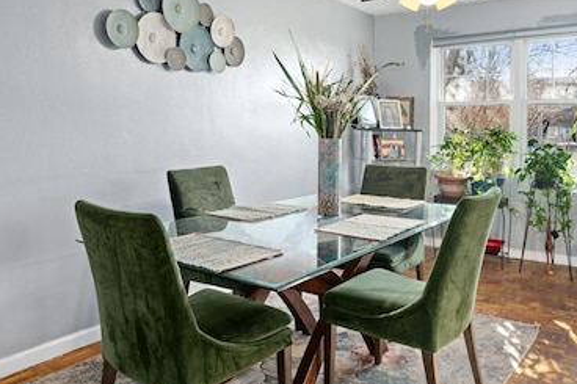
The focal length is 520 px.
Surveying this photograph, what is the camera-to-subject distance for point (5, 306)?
8.32 feet

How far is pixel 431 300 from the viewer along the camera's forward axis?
1.80 meters

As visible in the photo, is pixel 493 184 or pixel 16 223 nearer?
pixel 16 223

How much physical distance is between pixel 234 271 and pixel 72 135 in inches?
59.4

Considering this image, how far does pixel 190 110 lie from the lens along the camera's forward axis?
3.28 metres

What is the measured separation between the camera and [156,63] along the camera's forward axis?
3.03 metres

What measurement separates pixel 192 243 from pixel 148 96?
139 centimetres

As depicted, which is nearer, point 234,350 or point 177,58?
point 234,350

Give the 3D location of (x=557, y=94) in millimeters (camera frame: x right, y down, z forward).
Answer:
(2316, -836, 4230)

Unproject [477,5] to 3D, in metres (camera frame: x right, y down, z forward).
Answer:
(1.71, -1.68, 4.41)

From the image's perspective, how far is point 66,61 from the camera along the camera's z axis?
2.63 meters

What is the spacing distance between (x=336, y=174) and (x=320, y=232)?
0.41 metres

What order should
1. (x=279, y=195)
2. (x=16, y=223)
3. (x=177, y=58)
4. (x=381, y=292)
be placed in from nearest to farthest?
(x=381, y=292) < (x=16, y=223) < (x=177, y=58) < (x=279, y=195)

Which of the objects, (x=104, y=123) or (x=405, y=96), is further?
(x=405, y=96)

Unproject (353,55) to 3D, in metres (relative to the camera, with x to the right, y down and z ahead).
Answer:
(0.62, -1.30, 4.76)

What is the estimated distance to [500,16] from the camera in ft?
14.1

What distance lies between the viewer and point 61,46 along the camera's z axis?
2.61 metres

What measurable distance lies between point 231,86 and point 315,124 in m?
1.30

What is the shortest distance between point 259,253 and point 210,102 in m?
1.83

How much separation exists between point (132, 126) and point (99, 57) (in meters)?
0.41

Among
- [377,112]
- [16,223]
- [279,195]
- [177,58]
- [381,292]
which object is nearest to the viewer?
[381,292]

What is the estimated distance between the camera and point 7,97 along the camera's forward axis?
7.99ft

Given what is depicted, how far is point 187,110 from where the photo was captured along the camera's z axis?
326 cm
